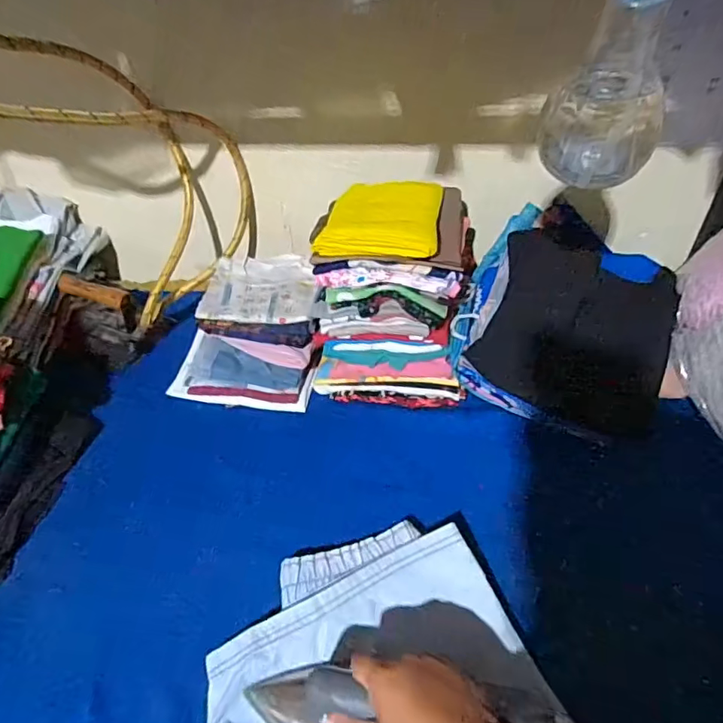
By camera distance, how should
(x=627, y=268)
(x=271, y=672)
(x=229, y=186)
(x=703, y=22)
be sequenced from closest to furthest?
(x=271, y=672)
(x=703, y=22)
(x=627, y=268)
(x=229, y=186)

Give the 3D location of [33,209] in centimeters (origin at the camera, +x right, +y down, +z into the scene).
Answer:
(-59.7, -27.6, 93.0)

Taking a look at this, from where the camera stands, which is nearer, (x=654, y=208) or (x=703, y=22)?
(x=703, y=22)

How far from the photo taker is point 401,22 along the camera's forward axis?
26.28 inches

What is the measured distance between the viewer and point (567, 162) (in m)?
0.410

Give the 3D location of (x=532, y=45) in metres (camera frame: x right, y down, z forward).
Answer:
(0.213, -0.395, 0.657)

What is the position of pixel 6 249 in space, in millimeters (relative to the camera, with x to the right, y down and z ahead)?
(-542, -171, 780)

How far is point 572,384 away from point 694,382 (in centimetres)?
14.7

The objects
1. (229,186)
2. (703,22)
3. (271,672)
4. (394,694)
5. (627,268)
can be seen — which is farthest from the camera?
(229,186)

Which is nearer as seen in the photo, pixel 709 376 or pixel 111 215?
pixel 709 376

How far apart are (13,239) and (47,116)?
31.8 cm

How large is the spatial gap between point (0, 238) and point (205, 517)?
1.814 feet

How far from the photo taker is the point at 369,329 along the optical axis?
0.681 metres

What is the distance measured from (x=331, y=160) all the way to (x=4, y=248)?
0.518m

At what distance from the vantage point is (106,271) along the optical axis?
0.986 meters

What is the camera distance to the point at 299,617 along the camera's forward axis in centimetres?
50.0

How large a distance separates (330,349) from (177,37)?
0.454m

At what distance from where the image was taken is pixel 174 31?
668 mm

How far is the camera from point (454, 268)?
62.3 centimetres

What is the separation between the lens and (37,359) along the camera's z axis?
0.808 metres

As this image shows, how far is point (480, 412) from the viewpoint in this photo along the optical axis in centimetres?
71.1

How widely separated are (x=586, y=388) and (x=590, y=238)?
0.223 m
